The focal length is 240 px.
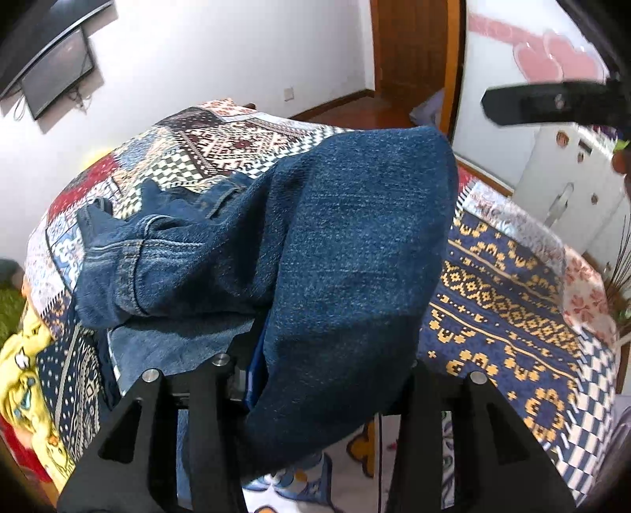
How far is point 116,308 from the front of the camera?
12.3cm

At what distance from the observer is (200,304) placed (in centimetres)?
11.4

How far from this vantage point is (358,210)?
0.064 meters

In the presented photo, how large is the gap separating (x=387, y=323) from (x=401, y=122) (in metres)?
1.892

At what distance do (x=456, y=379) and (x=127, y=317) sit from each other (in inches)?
7.67

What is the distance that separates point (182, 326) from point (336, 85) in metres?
2.061

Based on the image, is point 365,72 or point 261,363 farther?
point 365,72

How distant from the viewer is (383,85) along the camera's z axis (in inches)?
64.69

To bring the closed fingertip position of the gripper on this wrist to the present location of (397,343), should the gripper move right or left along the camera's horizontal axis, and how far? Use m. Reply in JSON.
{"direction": "right", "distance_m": 0.022}

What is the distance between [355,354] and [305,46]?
185.8 centimetres

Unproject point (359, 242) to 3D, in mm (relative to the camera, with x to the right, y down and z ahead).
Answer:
(11, -3, 62)

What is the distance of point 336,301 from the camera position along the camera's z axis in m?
0.061

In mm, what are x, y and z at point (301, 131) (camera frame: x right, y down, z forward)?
(-31, -275, 492)

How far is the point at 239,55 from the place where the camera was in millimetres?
999

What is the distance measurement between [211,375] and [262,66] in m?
1.653

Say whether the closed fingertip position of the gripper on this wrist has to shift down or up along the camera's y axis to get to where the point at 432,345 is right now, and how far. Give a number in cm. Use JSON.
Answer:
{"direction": "down", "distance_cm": 3.6}

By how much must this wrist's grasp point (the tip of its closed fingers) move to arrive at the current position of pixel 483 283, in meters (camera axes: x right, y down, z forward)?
(0.158, -0.007, 0.057)

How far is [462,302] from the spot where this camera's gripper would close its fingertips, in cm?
13.7

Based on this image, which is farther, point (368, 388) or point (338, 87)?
point (338, 87)

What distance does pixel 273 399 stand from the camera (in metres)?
0.062

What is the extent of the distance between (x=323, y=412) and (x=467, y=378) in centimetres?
4.9

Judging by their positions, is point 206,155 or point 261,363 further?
point 206,155

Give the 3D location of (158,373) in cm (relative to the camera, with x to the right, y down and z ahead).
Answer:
(-5.4, 4.1, 6.3)

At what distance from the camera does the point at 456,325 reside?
0.169 m

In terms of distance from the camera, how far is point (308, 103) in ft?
5.184

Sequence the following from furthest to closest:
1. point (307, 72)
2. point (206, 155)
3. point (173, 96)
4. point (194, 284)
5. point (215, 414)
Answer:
point (307, 72) → point (173, 96) → point (206, 155) → point (194, 284) → point (215, 414)

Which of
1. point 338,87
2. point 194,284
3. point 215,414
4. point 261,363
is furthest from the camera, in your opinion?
point 338,87
